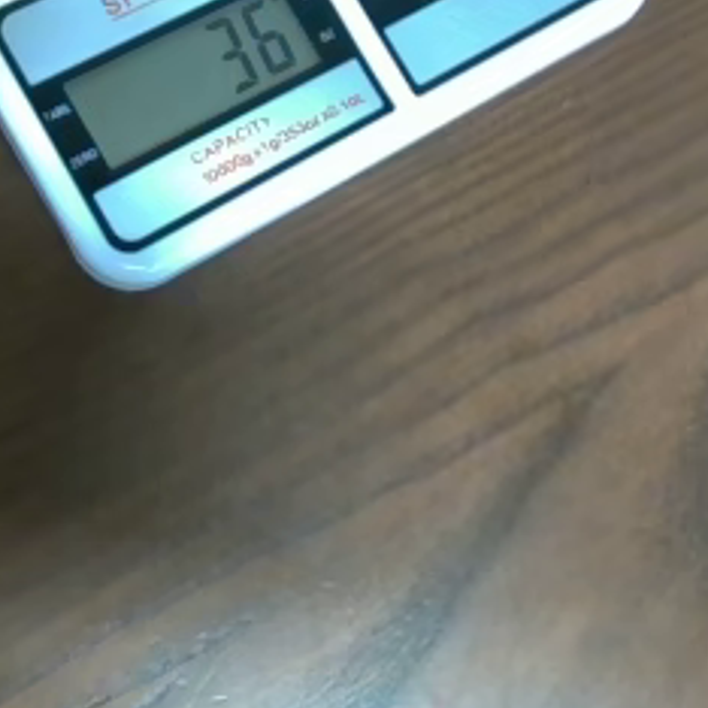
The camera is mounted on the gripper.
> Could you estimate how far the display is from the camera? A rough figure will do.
About 8 inches
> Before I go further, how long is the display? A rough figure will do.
About 2 inches
